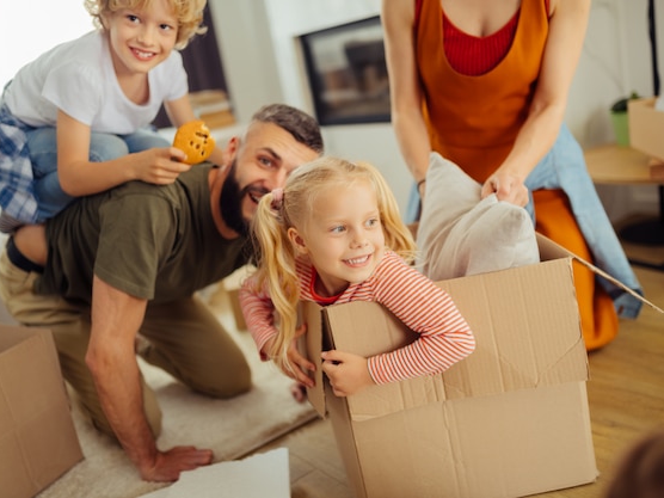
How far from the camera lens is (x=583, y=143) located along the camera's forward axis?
2737 millimetres

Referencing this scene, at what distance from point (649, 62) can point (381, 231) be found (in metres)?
1.77

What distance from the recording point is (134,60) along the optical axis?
5.06 ft

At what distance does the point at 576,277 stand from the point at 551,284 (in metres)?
0.73

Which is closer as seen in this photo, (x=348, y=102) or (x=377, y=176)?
(x=377, y=176)

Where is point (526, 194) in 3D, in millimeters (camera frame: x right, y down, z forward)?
(376, -106, 1468)

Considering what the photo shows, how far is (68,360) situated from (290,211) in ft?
2.78

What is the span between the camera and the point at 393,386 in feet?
3.94

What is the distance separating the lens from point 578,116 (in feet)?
8.84

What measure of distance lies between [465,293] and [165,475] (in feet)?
2.67

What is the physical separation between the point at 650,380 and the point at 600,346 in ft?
0.67

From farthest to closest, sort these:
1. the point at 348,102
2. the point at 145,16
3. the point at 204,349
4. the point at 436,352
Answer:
the point at 348,102 > the point at 204,349 > the point at 145,16 > the point at 436,352

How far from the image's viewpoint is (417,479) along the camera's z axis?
4.17ft

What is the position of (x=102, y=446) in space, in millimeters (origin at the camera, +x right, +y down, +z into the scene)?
(-554, 475, 1810)

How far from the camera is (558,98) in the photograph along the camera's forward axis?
1703mm

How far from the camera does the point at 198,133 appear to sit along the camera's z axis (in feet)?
5.05

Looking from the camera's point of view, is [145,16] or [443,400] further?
[145,16]

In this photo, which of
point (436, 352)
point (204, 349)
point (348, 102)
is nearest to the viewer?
point (436, 352)

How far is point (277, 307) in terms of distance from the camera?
4.29 ft

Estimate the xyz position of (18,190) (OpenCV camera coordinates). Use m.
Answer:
(-0.70, -0.13, 1.68)

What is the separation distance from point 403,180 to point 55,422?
1.88 m

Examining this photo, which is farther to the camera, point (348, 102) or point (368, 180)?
point (348, 102)

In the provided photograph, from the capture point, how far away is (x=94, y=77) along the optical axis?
5.07ft
